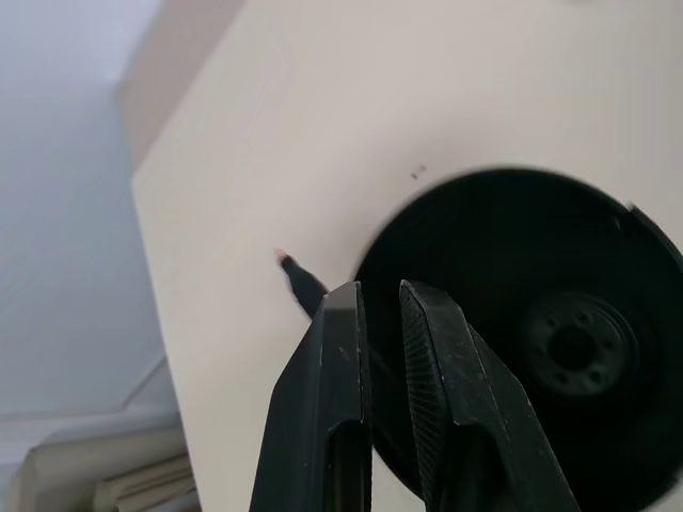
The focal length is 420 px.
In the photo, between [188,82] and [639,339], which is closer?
[639,339]

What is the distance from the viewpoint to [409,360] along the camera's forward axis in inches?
3.28

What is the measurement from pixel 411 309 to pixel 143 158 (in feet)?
1.724

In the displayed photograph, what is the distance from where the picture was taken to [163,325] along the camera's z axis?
0.412 m

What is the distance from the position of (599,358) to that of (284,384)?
0.152 m

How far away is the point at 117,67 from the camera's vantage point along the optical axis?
0.604 meters

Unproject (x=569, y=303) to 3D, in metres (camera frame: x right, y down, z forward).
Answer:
(0.095, 0.019, 0.174)

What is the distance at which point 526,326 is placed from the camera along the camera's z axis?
0.593 feet

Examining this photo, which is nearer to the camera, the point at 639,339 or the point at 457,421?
the point at 457,421

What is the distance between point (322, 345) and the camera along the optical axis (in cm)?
6.8

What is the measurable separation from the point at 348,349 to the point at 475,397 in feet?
0.066

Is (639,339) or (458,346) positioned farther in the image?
(639,339)

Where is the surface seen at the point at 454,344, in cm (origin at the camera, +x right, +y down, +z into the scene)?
(1.9, 1.4, 7.0)

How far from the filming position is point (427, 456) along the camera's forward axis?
0.225 ft

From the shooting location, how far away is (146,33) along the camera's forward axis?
58.4 centimetres

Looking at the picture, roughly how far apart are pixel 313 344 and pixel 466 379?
0.083 feet

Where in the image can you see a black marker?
[292, 275]

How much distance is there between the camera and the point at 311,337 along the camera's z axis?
74mm
